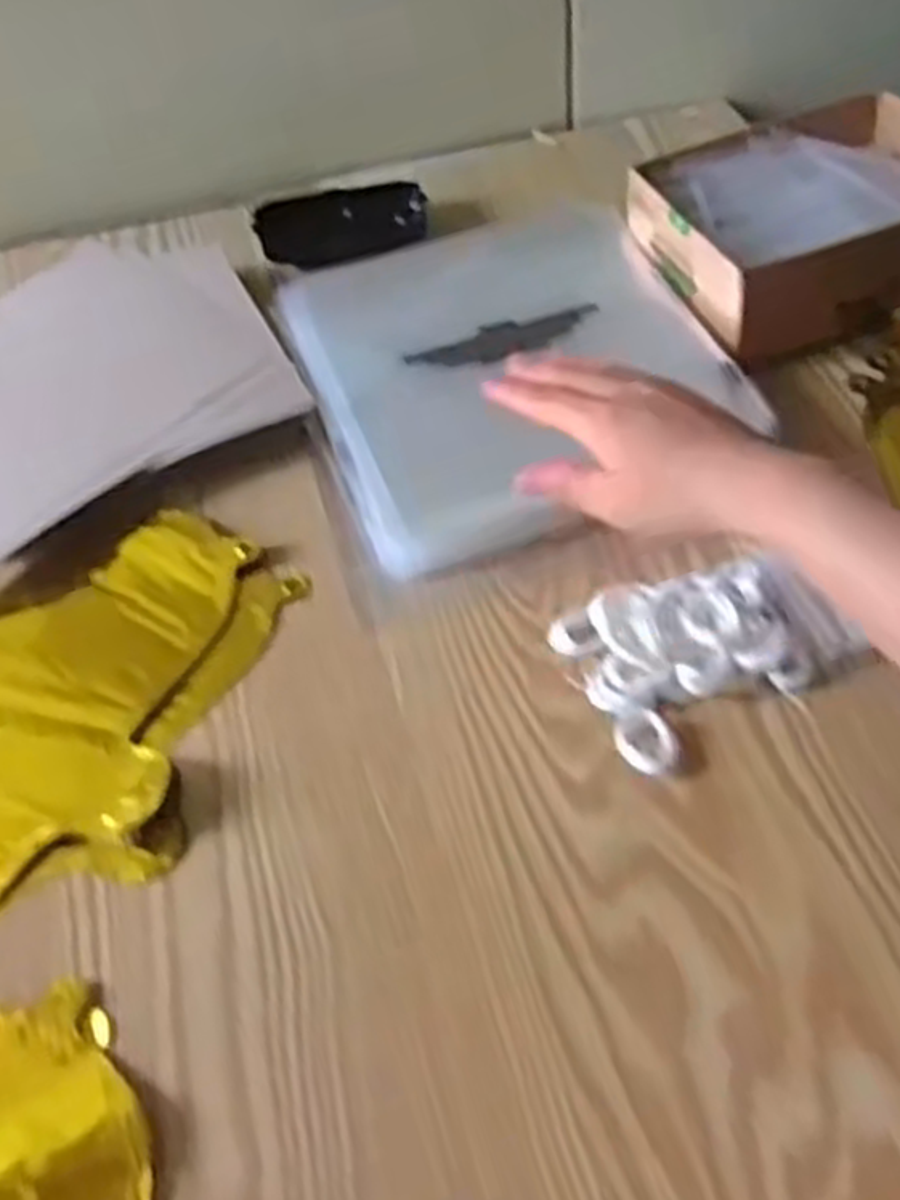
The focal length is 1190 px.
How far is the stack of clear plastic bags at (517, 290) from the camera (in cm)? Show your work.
Opposite edges: (364, 538), (756, 386)
Actual span ~ 23.8 cm
Apparent span = sqrt((756 - 364)**2 + (538 - 386)**2) = 420 px
Depth = focal length * actual span / apparent span = 1190 * 23.8 / 420 = 67.4 cm
